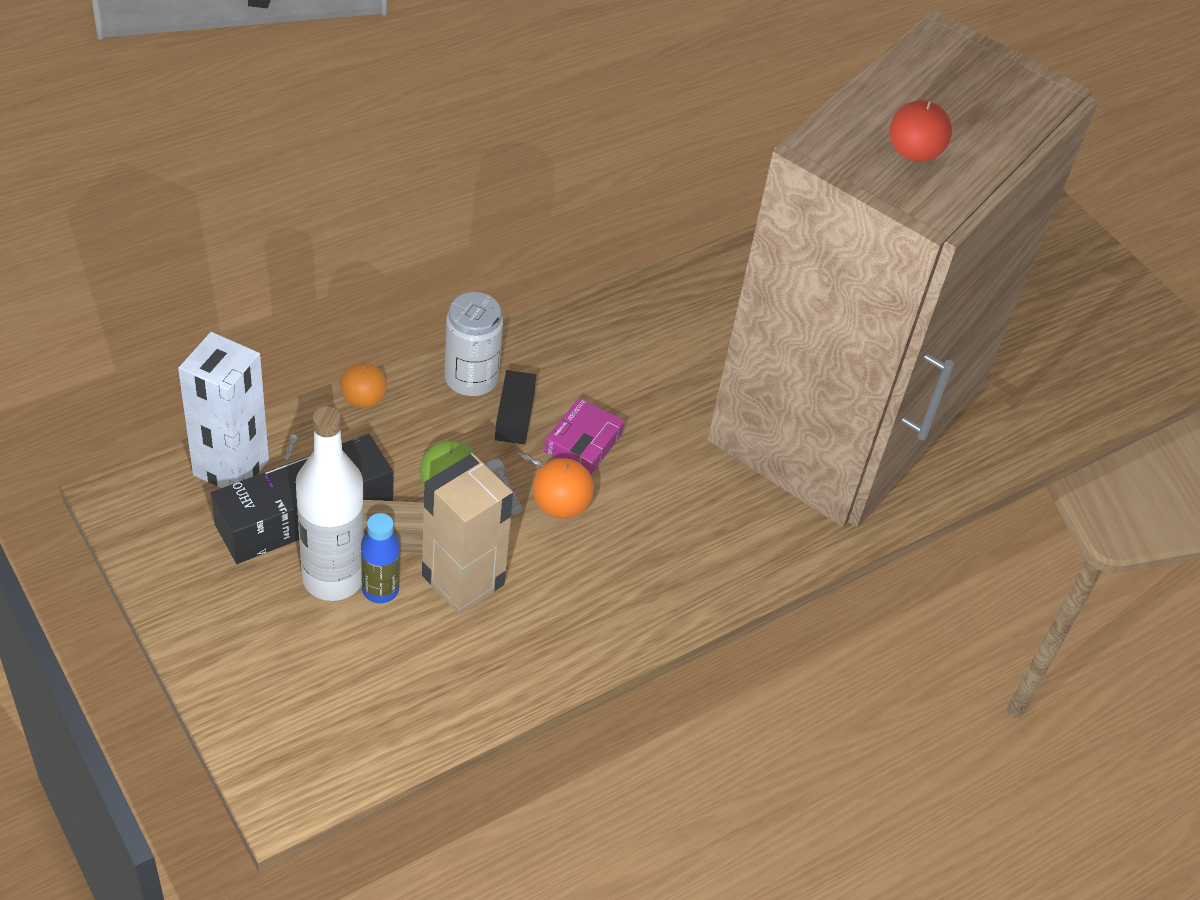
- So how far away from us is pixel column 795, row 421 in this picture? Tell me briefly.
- Its depth is about 217 cm.
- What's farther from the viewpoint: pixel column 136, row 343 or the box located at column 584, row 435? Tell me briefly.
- Pixel column 136, row 343 sits farther back.
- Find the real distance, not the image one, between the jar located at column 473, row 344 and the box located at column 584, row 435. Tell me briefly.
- approx 19 cm
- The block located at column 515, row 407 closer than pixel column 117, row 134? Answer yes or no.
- Yes
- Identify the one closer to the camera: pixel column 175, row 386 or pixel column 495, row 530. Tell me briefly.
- Pixel column 495, row 530 is closer.
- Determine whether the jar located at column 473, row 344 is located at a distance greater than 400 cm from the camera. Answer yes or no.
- No
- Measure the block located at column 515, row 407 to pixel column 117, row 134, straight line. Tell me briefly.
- Roughly 168 cm in a straight line.
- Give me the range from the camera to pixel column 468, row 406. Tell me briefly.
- Around 231 cm.
